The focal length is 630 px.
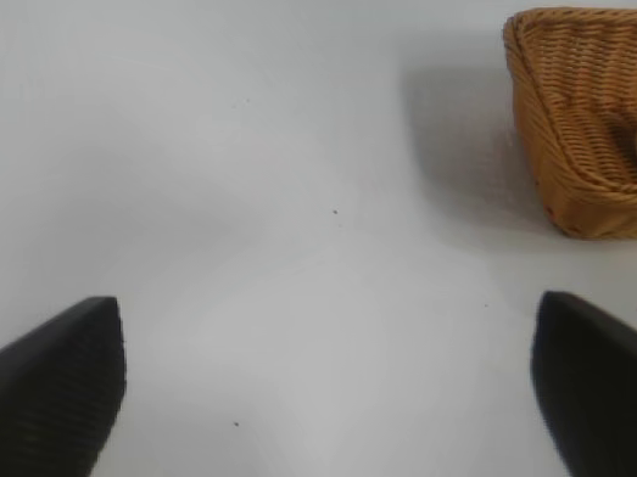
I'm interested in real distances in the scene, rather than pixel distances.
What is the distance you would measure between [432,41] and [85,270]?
14.80 inches

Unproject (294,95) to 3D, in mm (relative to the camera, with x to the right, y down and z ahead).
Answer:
(-21, -124, 540)

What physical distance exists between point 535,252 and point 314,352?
0.583 ft

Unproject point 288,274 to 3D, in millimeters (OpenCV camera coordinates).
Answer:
(-21, 24, 432)

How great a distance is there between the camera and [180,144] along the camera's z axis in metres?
0.500

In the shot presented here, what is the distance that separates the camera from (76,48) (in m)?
0.563

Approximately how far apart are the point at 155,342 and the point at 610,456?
341mm

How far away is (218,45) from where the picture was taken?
574 mm

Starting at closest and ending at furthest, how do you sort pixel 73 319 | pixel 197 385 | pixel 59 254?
pixel 73 319, pixel 197 385, pixel 59 254

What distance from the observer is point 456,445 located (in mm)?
369

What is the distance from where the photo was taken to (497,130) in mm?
525

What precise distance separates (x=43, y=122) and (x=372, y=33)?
0.304 metres

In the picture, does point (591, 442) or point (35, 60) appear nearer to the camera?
point (591, 442)

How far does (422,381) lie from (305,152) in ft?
0.673

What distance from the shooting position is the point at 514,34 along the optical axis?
1.524ft

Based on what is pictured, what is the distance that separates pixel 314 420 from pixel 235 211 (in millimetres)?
165

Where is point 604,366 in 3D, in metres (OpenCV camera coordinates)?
(0.042, 0.019, 0.092)

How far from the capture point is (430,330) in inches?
16.22

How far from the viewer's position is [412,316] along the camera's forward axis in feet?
1.368

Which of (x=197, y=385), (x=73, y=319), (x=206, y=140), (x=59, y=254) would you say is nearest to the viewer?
(x=73, y=319)

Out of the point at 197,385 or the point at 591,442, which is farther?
the point at 197,385

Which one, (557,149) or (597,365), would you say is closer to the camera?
(597,365)

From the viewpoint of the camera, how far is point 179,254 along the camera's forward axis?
43.8 cm
